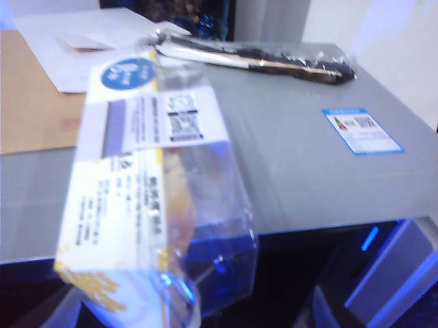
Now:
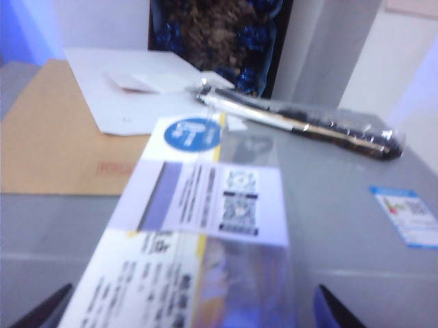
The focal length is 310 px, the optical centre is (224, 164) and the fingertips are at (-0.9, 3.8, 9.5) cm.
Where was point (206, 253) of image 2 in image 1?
[165, 159]
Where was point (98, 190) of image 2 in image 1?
[66, 143]
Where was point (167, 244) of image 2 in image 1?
[130, 162]
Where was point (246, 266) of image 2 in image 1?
[199, 162]
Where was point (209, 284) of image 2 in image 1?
[173, 179]
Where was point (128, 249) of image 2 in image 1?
[98, 172]
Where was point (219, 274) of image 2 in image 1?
[179, 171]
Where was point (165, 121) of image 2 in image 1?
[99, 67]
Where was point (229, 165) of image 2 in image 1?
[167, 92]
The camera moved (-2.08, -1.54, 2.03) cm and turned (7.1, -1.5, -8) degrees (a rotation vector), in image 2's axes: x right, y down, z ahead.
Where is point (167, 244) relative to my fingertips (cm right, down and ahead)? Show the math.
Same point in image 1: (130, 162)
Lens distortion: small
Corrected for the turn = (130, 162) rotated by (-7.1, 1.5, 8) degrees = (137, 188)
Parallax in y = 188 - 244 = -56 px
Pixels from centre = 188 - 164 = 24 px
Depth = (focal length · move down - pixels from centre · move ahead) / parallax = (310 · (-1.54) - 24 · 2.03) / (-56) = (-477.4 - 48.72) / (-56) = -526.12 / (-56) = 9.4 cm
Right of the camera = (x - centre x) · depth / focal length = (167 - 224) · 9.4 / 310 = -1.7 cm
Down from the camera = (y - centre y) · depth / focal length = (244 - 164) · 9.4 / 310 = 2.4 cm
From the fingertips = (right, down, depth) - fingertips = (-1.7, 2.4, 9.4) - (-0.9, 3.8, 9.5) = (-0.8, -1.4, -0.1) cm
Between the fingers? maybe
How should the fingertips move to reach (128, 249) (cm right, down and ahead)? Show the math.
Same point in image 1: (98, 172)
Lens distortion: small
Corrected for the turn = (98, 172) rotated by (-7.1, 1.5, 8) degrees = (104, 193)
Parallax in y = 193 - 249 = -56 px
Pixels from centre = 193 - 164 = 29 px
Depth = (focal length · move down - pixels from centre · move ahead) / parallax = (310 · (-1.54) - 29 · 2.03) / (-56) = (-477.4 - 58.87) / (-56) = -536.27 / (-56) = 9.6 cm
Right of the camera = (x - centre x) · depth / focal length = (128 - 224) · 9.6 / 310 = -3.0 cm
Down from the camera = (y - centre y) · depth / focal length = (249 - 164) · 9.6 / 310 = 2.6 cm
From the fingertips = (right, down, depth) - fingertips = (-3.0, 2.6, 9.6) - (-0.9, 3.8, 9.5) = (-2.1, -1.2, 0.1) cm
Between the fingers? maybe
